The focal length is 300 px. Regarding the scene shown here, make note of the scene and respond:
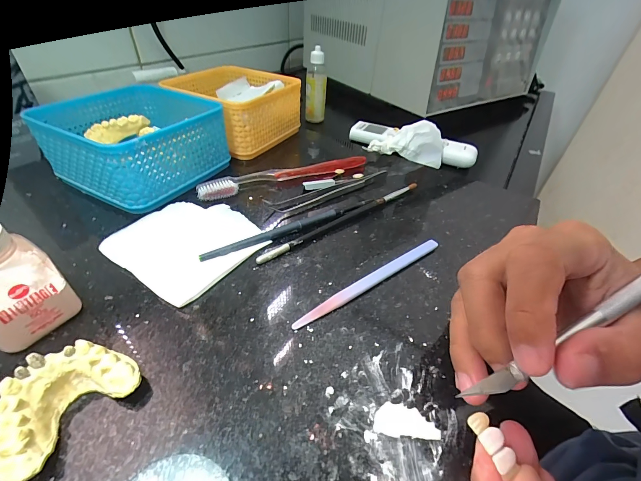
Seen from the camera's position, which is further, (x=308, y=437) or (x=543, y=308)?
(x=308, y=437)

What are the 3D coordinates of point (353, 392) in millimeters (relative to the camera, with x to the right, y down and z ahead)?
(17, 81, 162)

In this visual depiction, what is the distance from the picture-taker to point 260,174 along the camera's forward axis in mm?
311

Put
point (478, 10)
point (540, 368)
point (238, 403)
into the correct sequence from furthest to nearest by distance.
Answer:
point (478, 10) → point (238, 403) → point (540, 368)

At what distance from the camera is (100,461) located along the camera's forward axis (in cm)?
13.4

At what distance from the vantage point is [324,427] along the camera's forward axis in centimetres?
14.9

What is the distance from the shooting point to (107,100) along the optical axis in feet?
1.04

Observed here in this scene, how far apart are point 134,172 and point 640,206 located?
1334mm

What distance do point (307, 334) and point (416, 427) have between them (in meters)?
0.07

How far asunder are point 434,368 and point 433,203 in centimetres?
17.9

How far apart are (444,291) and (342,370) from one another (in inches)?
3.87

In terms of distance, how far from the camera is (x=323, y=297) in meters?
0.21

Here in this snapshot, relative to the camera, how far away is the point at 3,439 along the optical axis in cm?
12.1

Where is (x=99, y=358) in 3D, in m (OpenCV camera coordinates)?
(-0.107, 0.057, 0.146)

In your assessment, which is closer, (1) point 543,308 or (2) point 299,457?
(1) point 543,308

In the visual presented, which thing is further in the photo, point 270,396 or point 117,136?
point 117,136

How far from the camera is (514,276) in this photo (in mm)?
123

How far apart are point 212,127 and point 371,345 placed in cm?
24.6

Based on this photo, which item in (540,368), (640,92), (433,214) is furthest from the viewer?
(640,92)

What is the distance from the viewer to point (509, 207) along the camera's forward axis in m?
0.31

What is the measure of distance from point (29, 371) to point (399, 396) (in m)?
0.18

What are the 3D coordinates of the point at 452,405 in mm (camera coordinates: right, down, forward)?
(69, 86, 158)

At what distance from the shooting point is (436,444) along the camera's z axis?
145mm
